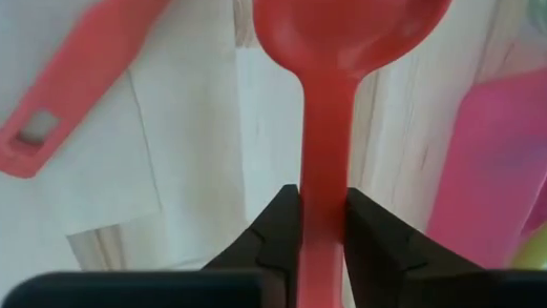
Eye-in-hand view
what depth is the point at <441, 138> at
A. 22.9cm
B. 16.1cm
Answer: A
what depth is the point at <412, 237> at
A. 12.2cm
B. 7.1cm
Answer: B
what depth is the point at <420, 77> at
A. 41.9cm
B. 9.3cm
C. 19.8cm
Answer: C
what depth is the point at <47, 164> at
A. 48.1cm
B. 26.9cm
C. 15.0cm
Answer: C
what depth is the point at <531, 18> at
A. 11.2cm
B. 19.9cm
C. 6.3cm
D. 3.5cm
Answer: B
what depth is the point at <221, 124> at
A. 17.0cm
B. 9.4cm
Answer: A
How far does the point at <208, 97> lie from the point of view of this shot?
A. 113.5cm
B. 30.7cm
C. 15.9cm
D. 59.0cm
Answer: C
